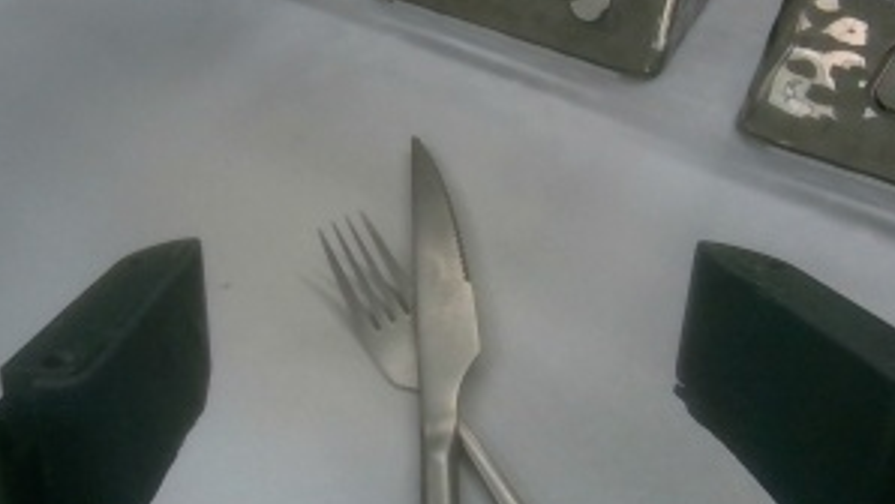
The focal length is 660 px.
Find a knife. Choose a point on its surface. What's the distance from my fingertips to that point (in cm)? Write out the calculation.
Where the fingertips would meet: pixel (435, 269), depth ≈ 11.2 cm
Knife: pixel (449, 343), depth ≈ 21.0 cm
Ahead = object depth − fingertip depth = 21.0 − 11.2 = 9.8 cm
Right of the fingertips ≈ 1.2 cm
Down from the fingertips ≈ 3.0 cm
Total distance = √(ahead² + right² + down²) = √(9.8² + 1.2² + 3.0²) = 10.3 cm
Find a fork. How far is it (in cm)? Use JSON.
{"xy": [373, 292], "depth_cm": 23.5}
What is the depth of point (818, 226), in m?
0.22
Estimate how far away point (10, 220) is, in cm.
28.1
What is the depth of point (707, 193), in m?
0.24
